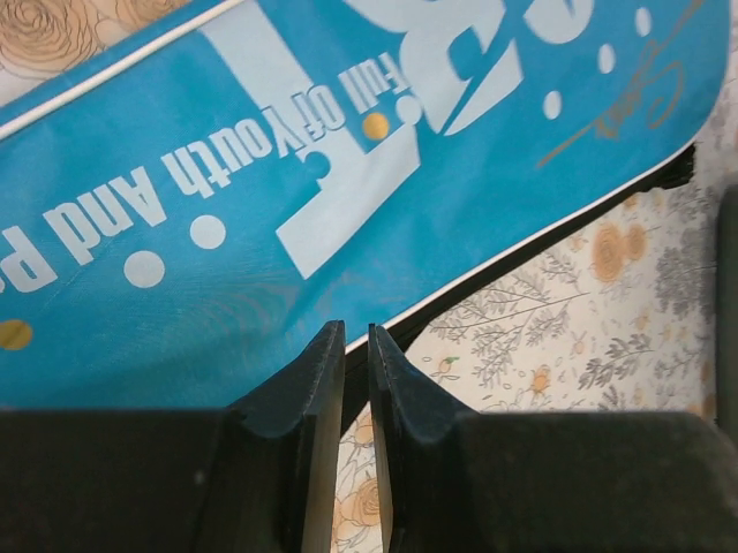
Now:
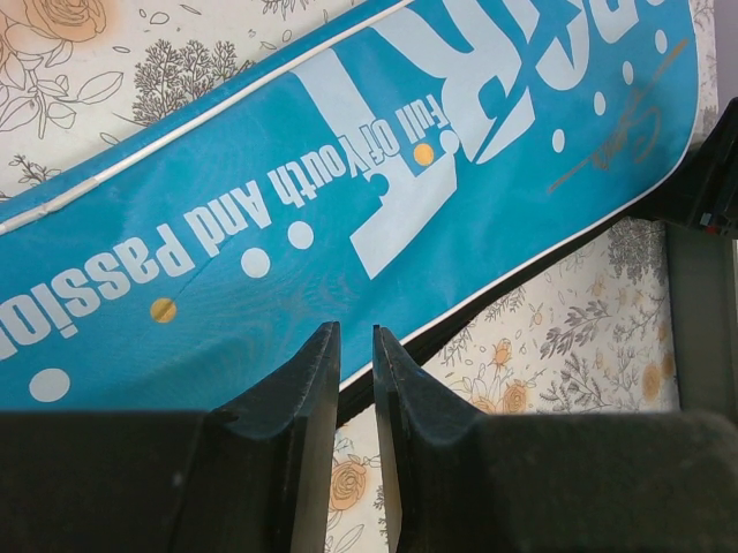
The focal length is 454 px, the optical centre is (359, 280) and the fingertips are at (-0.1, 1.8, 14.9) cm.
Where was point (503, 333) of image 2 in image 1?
[543, 359]
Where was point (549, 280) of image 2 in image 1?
[594, 309]
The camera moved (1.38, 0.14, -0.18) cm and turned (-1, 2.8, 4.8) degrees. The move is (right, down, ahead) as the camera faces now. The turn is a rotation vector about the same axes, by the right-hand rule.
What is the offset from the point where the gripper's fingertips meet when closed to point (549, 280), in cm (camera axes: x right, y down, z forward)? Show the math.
Match in image 1: (594, 309)
Lens distortion: small
With the camera's turn undone = (594, 309) rotated by (1, -2.8, -4.8) degrees = (568, 282)
Disparity in x = 568 - 549 = 19 px
Pixels from centre = 568 - 359 = 209 px
Depth = (focal length * move right - pixels from centre * move ahead) / disparity = (454 * 1.38 - 209 * (-0.18)) / 19 = (626.52 - (-37.62)) / 19 = 664.14 / 19 = 35.0 cm
Right of the camera = (x - centre x) * depth / focal length = (549 - 359) * 35.0 / 454 = 14.6 cm
Down from the camera = (y - centre y) * depth / focal length = (280 - 280) * 35.0 / 454 = 0.0 cm
From the fingertips = (right, down, depth) - fingertips = (14.6, 0.0, 35.0) - (-0.1, 1.8, 14.9) = (14.7, -1.8, 20.1) cm
Between the fingers? no
